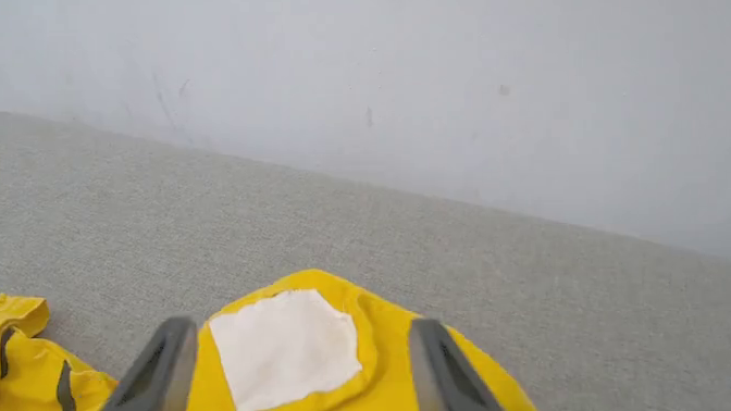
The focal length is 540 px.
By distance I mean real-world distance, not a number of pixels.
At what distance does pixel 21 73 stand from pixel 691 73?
2.464 ft

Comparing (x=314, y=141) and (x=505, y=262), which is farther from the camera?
(x=314, y=141)

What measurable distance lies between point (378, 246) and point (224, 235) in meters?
0.10

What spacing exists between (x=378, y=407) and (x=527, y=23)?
38.6 centimetres

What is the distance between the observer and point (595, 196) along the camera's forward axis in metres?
0.55

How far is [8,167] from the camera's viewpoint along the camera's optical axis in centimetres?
42.3

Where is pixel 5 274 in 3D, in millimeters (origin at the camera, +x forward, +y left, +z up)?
(302, 219, -41)

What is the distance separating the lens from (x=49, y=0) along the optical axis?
610 millimetres

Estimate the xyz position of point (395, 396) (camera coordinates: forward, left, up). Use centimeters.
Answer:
(20.9, -1.2, -7.6)

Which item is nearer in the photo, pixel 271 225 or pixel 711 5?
pixel 271 225

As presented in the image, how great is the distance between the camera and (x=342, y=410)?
20.5 cm

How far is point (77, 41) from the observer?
631 mm

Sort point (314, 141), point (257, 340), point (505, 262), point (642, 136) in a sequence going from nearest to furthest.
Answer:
1. point (257, 340)
2. point (505, 262)
3. point (642, 136)
4. point (314, 141)

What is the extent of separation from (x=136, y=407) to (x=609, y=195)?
1.776 feet

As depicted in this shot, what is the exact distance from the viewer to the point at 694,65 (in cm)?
46.7

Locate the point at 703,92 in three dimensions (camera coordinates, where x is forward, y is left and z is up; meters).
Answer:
(0.475, -0.273, 0.090)

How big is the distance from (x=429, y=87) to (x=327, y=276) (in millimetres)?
328

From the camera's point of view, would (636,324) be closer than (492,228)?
Yes

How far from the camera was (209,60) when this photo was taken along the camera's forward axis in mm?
594

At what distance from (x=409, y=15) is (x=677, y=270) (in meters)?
0.30

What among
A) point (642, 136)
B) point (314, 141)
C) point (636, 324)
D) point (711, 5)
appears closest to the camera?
point (636, 324)

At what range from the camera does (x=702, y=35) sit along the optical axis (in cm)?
45.4

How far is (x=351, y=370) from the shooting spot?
0.21m
